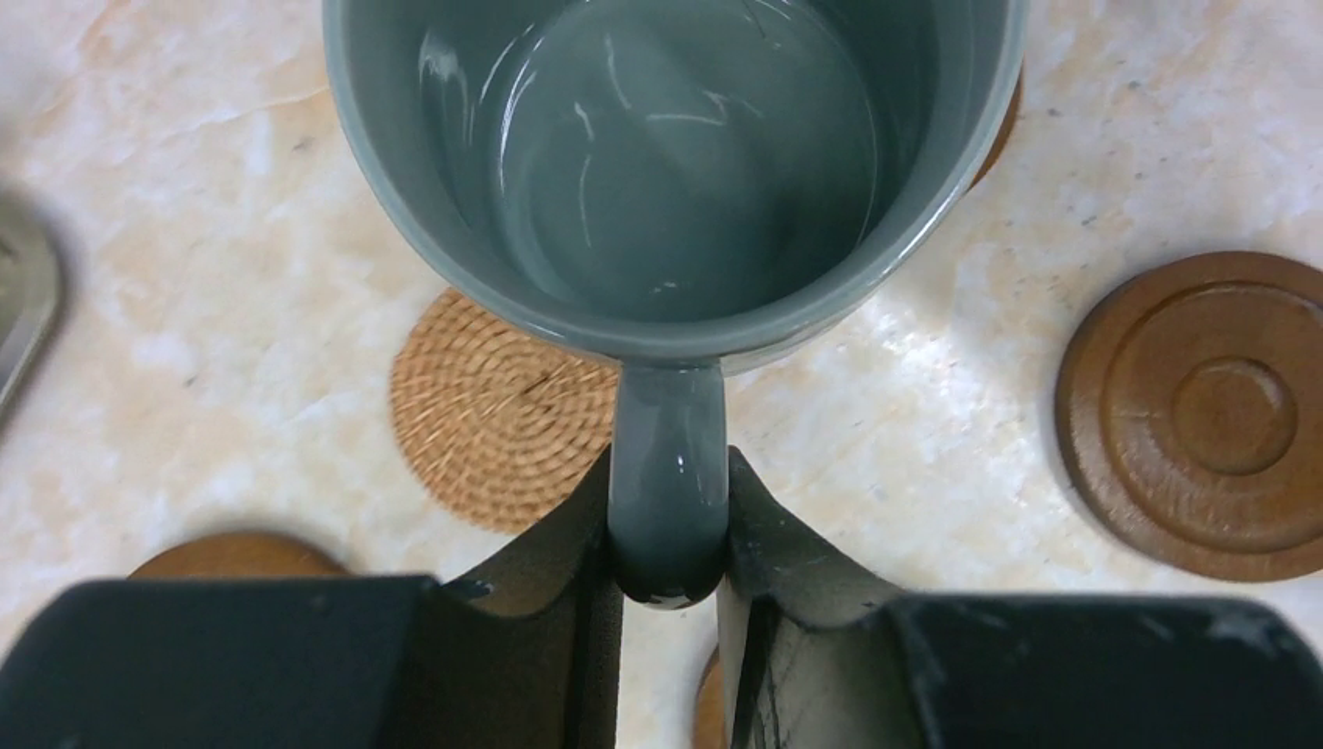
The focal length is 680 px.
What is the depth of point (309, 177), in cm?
25.6
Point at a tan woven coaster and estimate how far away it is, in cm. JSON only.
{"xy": [503, 404], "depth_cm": 24.2}
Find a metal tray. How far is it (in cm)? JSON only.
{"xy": [30, 264], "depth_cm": 25.1}
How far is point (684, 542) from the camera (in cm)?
9.8
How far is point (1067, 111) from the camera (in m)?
0.24
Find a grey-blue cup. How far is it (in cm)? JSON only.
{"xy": [663, 170], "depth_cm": 13.9}
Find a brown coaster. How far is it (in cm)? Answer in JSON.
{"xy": [1192, 367], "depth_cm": 22.5}
